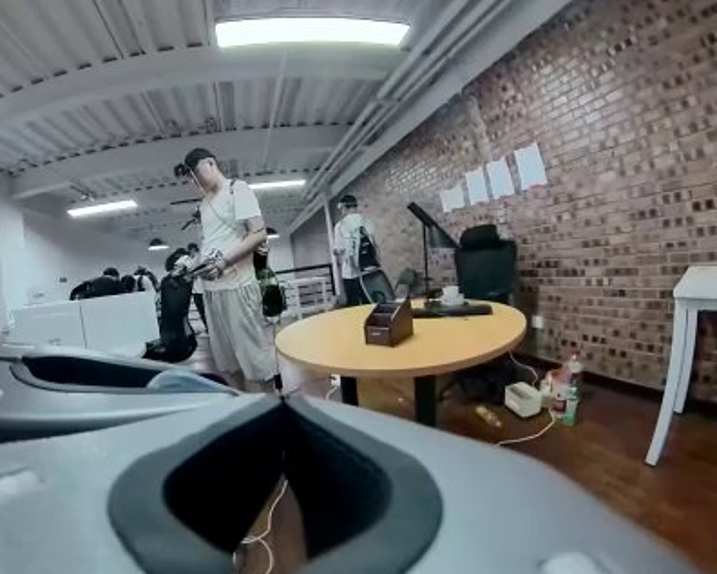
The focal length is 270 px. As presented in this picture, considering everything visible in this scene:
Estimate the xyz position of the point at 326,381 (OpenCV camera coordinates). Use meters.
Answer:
(-0.265, 0.863, 2.452)

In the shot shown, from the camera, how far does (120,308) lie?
0.942 m

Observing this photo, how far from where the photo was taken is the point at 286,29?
3.820 feet

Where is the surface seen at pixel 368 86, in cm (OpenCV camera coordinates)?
(23.5, -236.8, 282.2)

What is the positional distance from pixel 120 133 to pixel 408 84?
3.454m

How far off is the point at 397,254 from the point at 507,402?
251.4cm

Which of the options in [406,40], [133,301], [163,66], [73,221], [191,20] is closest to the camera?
[133,301]

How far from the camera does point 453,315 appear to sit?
116.0 cm

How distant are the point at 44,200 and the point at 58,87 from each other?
10.333 ft

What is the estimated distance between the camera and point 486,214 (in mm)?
2378

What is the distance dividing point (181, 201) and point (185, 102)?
253.6cm

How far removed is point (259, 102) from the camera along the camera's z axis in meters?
2.659

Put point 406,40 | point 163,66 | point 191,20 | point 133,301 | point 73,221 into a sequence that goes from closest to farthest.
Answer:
point 133,301, point 191,20, point 163,66, point 406,40, point 73,221

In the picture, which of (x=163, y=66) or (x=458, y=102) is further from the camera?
(x=458, y=102)

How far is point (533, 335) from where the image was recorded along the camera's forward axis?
84.25 inches

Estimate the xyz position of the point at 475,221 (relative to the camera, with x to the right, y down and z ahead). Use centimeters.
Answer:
(110.0, -58.0, 251.8)

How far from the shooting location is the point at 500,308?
116.9cm

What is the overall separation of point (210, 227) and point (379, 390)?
70.27 inches

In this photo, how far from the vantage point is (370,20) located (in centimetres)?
124.5

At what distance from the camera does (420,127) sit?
9.343 ft

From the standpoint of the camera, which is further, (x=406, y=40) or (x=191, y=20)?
(x=406, y=40)

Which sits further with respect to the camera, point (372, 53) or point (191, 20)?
point (372, 53)

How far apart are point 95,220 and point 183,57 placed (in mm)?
4339
